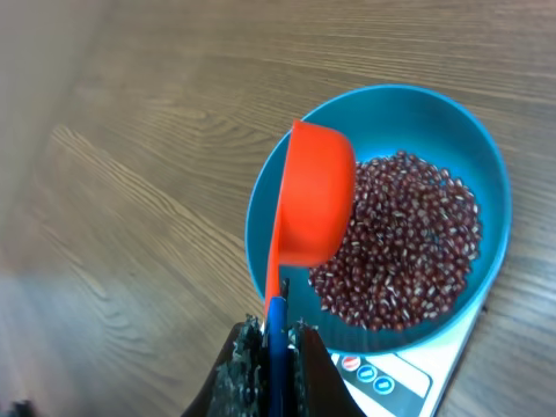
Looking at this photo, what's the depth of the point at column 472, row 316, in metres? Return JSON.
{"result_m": 0.247}
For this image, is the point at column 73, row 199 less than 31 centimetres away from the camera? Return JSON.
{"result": false}
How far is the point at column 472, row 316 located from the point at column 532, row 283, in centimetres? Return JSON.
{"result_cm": 4.9}
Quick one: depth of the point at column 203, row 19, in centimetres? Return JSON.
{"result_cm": 59.6}
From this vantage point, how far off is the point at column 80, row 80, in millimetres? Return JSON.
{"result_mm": 806}
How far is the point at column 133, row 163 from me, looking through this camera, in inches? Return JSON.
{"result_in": 22.9}
